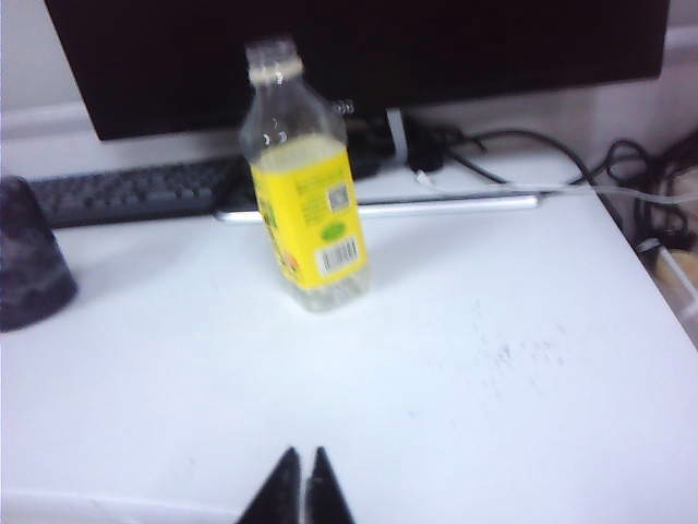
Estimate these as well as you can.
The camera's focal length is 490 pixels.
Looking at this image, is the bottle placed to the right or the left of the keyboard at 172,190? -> right
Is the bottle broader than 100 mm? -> no
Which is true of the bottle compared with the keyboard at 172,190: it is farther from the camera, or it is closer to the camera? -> closer
